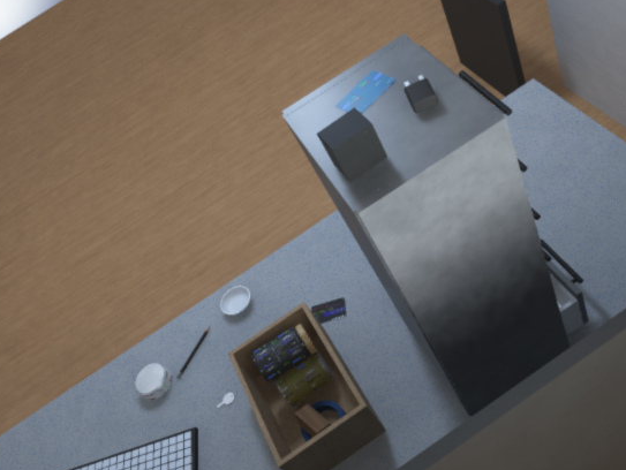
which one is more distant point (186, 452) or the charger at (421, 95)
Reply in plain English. Point (186, 452) is farther.
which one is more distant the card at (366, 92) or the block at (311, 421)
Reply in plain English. The block is farther.
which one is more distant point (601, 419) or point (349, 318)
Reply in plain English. Point (349, 318) is farther.
